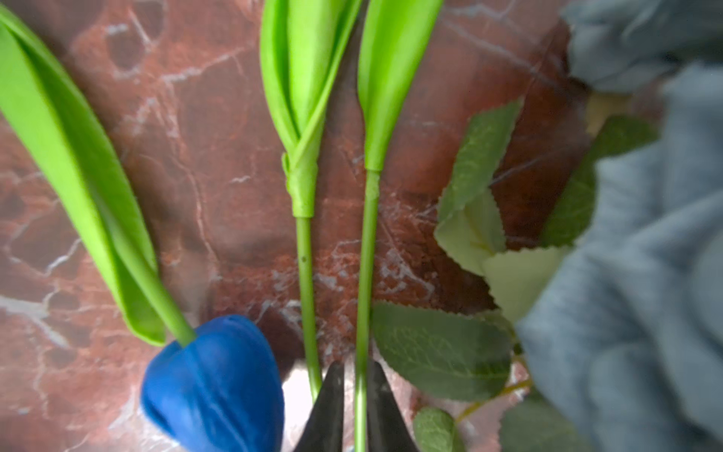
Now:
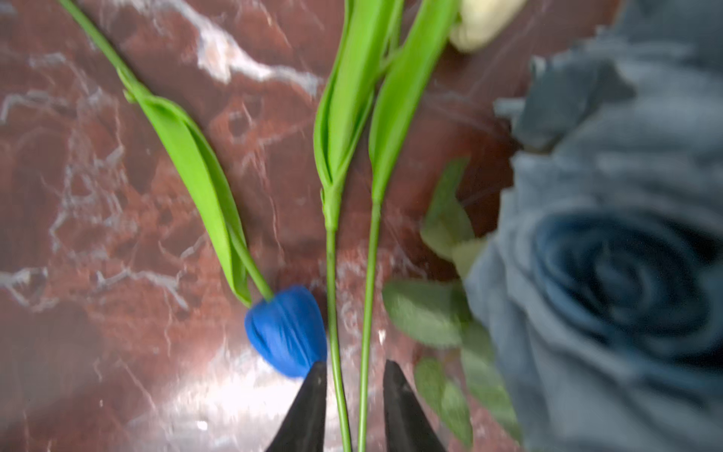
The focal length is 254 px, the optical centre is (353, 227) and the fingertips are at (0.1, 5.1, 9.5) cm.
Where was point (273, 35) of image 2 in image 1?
out of view
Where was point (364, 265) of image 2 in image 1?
[344, 277]
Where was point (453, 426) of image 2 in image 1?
out of view
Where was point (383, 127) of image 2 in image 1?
[385, 41]
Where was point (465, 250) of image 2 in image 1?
[514, 266]
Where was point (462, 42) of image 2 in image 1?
out of view
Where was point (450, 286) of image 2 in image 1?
[480, 319]
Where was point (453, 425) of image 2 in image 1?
out of view
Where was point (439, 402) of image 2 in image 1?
out of view
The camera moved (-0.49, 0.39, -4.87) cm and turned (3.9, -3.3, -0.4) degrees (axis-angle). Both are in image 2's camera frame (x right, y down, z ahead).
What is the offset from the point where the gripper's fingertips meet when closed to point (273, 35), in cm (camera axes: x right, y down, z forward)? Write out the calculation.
Match in image 1: out of view, so can't triangulate
Estimated depth ≈ 13.1 cm
Right of the camera ≈ -4.1 cm
Down from the camera ≈ -9.2 cm
Offset = (right, down, depth) - fingertips = (-4.1, -9.2, 13.1) - (0.1, 5.1, 9.5) = (-4.2, -14.3, 3.6) cm
Would the fingertips close on that exact spot? no
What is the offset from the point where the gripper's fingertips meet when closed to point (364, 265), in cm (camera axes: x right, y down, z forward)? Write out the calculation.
Match in image 1: (344, 277)
Lens distortion: small
Corrected for the turn = (344, 277) rotated by (-3.9, 3.3, 0.4) degrees = (358, 295)
Disparity in y = 295 - 265 = 30 px
Pixels from centre = 295 - 227 = 68 px
Depth = (focal length × move down - pixels from centre × move ahead) / disparity = (254 × 0.39 - 68 × (-4.87)) / 30 = (99.06 - (-331.16)) / 30 = 430.22 / 30 = 14.3 cm
Right of the camera = (x - centre x) × depth / focal length = (364 - 353) × 14.3 / 254 = 0.6 cm
Down from the camera = (y - centre y) × depth / focal length = (265 - 227) × 14.3 / 254 = 2.1 cm
Offset = (right, down, depth) - fingertips = (0.6, 2.1, 14.3) - (0.1, 5.1, 9.5) = (0.5, -3.0, 4.8) cm
Would the fingertips close on that exact spot? no
